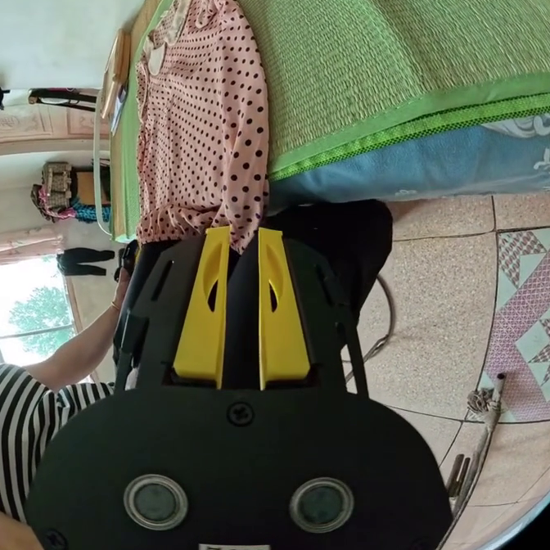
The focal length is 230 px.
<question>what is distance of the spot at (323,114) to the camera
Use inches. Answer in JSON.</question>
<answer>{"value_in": 6.7}</answer>
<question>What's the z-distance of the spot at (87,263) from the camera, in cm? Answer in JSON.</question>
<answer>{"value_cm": 256.1}</answer>
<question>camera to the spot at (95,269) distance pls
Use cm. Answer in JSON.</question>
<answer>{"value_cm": 264.8}</answer>
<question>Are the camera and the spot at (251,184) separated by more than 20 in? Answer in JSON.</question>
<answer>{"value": false}</answer>
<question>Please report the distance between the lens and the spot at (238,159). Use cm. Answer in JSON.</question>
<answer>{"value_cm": 22.3}</answer>
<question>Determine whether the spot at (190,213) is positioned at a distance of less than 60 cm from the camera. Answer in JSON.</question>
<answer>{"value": true}</answer>
